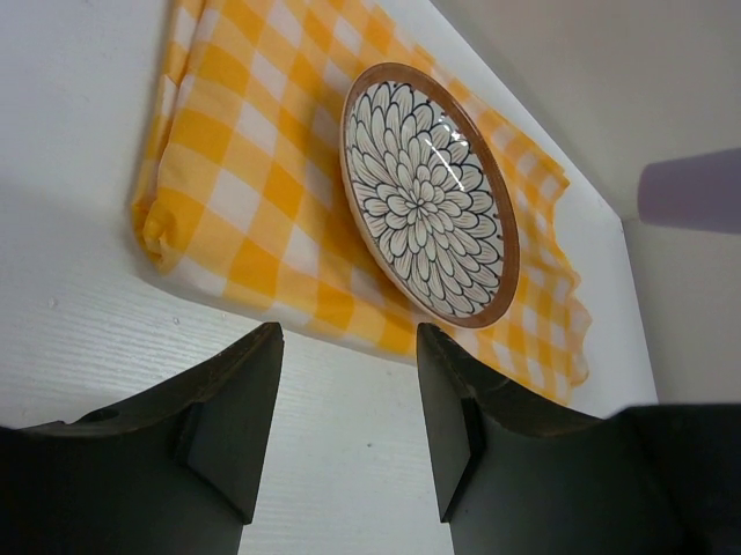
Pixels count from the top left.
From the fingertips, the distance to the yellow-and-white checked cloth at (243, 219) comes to 0.110 meters.
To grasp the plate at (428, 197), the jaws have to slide right.
